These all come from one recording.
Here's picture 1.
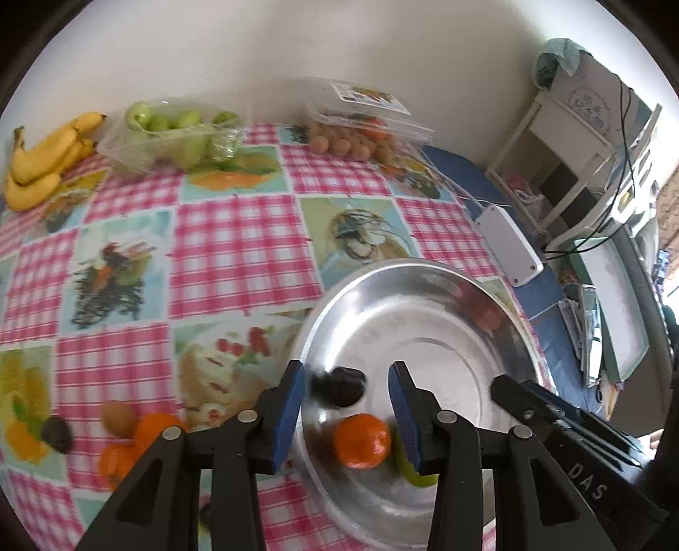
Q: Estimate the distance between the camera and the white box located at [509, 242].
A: about 30cm
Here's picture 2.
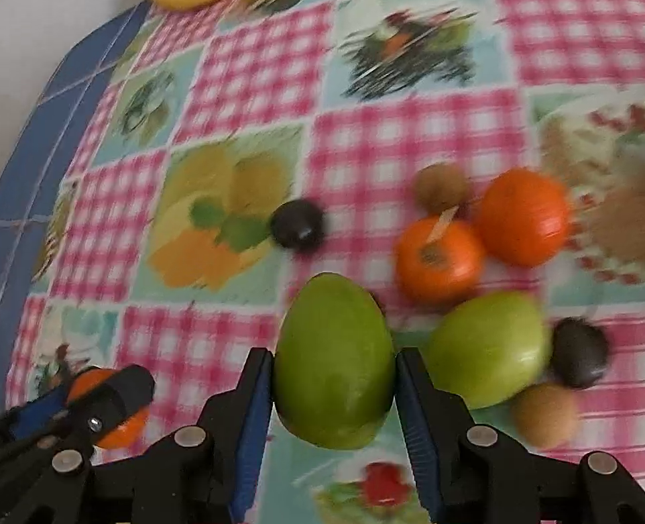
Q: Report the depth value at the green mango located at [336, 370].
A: about 11cm
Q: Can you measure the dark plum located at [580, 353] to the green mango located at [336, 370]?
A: about 9cm
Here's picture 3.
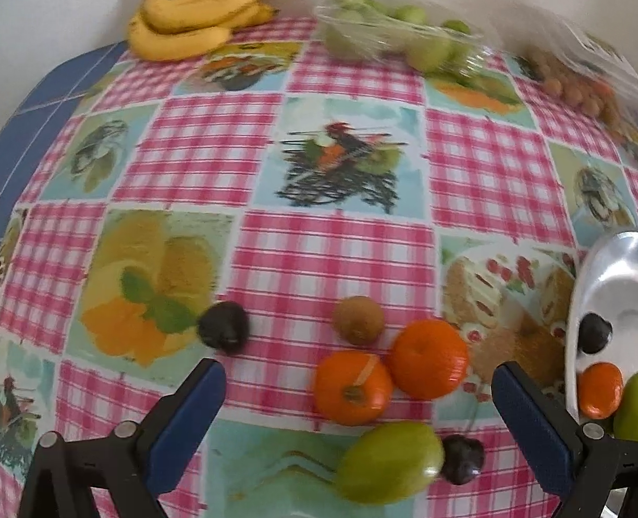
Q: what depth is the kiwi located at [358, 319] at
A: about 15cm
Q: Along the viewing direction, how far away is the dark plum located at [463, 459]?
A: about 12cm
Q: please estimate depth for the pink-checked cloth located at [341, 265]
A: about 19cm
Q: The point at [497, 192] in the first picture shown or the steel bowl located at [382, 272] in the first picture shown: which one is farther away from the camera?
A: the point at [497, 192] in the first picture shown
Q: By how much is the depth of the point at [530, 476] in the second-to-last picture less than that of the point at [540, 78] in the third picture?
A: 22cm
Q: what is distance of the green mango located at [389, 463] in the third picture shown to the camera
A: about 11cm
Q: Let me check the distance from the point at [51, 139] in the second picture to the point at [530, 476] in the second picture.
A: about 58cm
